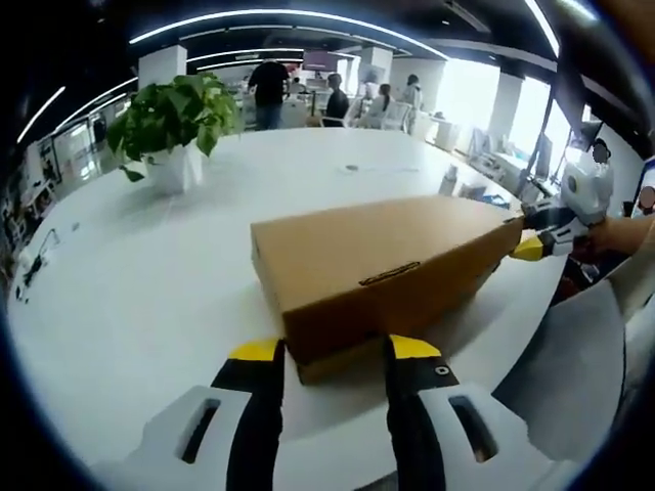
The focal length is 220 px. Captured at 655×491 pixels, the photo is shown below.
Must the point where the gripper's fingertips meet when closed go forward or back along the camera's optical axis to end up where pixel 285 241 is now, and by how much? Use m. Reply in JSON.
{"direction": "forward", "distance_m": 0.022}

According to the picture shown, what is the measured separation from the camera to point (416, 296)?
12.2 centimetres

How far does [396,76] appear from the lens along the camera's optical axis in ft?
15.252

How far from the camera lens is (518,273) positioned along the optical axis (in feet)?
1.080

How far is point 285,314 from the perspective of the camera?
0.283ft

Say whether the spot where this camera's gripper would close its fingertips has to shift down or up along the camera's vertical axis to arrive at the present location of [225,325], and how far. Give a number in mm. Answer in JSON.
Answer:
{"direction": "down", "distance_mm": 46}

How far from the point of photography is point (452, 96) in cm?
391.2

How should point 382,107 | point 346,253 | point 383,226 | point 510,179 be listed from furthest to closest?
point 382,107 > point 510,179 > point 383,226 > point 346,253

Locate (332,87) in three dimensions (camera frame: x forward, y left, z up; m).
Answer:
(2.260, 0.046, 2.008)

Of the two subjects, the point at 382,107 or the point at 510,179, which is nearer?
the point at 510,179

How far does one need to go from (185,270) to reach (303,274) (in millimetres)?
263

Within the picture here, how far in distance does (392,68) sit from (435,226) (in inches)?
276.33

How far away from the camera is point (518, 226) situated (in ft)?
0.619

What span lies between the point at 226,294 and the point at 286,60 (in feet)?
22.007

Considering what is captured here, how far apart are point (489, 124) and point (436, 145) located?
1.501 metres

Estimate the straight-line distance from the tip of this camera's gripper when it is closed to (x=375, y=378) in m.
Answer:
0.121

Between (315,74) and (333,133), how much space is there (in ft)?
8.705

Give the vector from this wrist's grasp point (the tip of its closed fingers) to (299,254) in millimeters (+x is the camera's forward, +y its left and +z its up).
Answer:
(4, 19, 44)

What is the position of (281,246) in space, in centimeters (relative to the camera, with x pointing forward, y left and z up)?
(14.2, 3.6, -0.2)

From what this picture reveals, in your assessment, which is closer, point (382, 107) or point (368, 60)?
point (382, 107)

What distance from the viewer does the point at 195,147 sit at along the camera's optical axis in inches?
16.18

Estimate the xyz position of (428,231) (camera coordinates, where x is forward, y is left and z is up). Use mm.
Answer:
(152, -69, 9)

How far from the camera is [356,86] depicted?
2996 mm

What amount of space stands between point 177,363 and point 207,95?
0.541 metres

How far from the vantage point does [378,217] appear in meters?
0.176

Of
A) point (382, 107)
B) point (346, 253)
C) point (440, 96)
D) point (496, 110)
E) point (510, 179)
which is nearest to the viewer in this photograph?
point (346, 253)

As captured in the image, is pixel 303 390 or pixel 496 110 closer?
pixel 303 390
